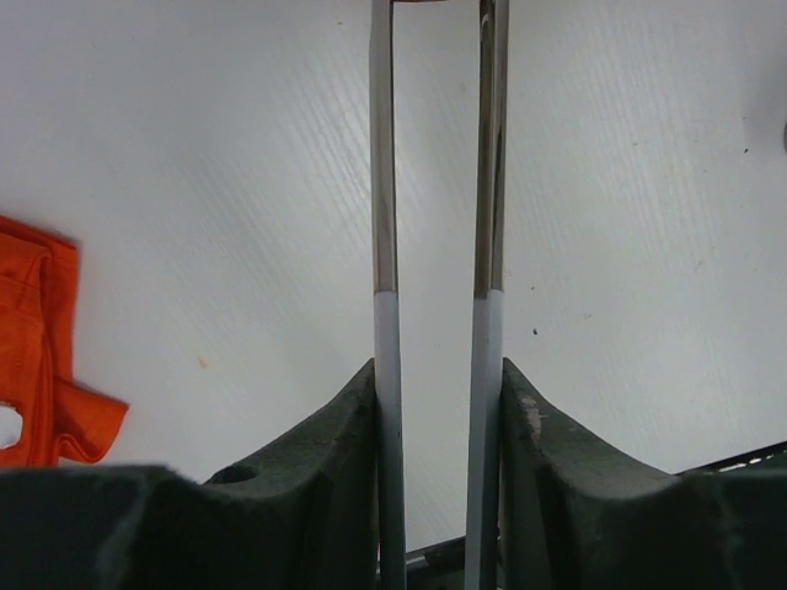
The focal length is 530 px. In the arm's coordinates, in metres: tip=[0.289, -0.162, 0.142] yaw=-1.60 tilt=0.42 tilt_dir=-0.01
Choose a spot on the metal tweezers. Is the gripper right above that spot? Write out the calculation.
Metal tweezers: pixel (483, 423)
Where the gripper would land: (444, 217)
Gap right in the picture: about 0.010 m
Gap up in the picture: about 0.006 m (measured parallel to the ground, though from here the point appears below the landing spot)
Picture right, in the arm's axes = (cos(yaw), sin(yaw)) = (cos(-1.60), sin(-1.60)) = (-0.029, -1.000)
Picture up, in the arm's axes = (-sin(yaw), cos(yaw)) = (1.000, -0.029)
Move = gap right * picture right + gap up * picture up = 0.010 * (-0.029, -1.000) + 0.006 * (1.000, -0.029) = (0.006, -0.010) m
Goal = tip + move = (0.289, -0.162) + (0.006, -0.010) = (0.295, -0.172) m
Length of the move = sqrt(0.006^2 + (-0.010)^2) = 0.012 m
Lined up (within 0.02 m)? 0.012 < 0.02, so yes
